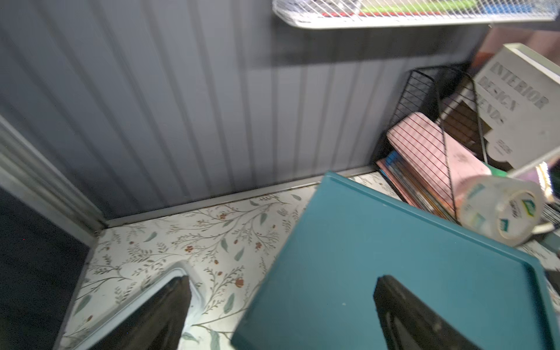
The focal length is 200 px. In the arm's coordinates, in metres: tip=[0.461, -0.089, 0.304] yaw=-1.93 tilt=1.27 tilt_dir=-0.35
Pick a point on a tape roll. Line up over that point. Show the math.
Tape roll: pixel (500, 208)
Spot straight below the gripper: (282, 320)
Offset right in the picture ≈ 0.348 m
Offset up in the picture ≈ 0.154 m
Picture right, in the arm's axes = (cos(yaw), sin(yaw)) = (cos(-1.93), sin(-1.93)) = (-0.352, -0.936)
Picture up, in the arm's axes = (-sin(yaw), cos(yaw)) = (0.936, -0.352)
Move = offset right · picture right + offset up · picture up = 0.348 · (-0.352, -0.936) + 0.154 · (0.936, -0.352) = (0.022, -0.380) m
Target = tip + move = (0.461, -0.089) + (0.022, -0.380) = (0.483, -0.469) m
Distance to move = √(0.022² + (-0.380)²) = 0.381 m
Already lined up (within 0.02 m)? 0.381 ≥ 0.02, so no
